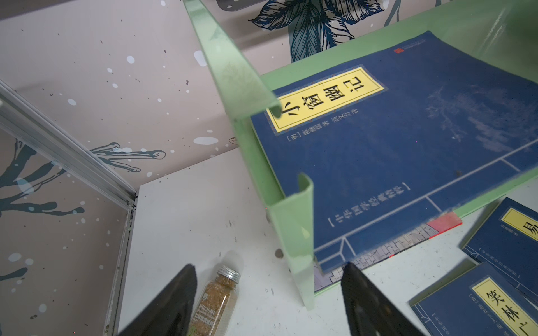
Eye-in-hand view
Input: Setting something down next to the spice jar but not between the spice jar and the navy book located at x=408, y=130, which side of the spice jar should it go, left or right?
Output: left
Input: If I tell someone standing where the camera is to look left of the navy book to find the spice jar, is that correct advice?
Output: yes
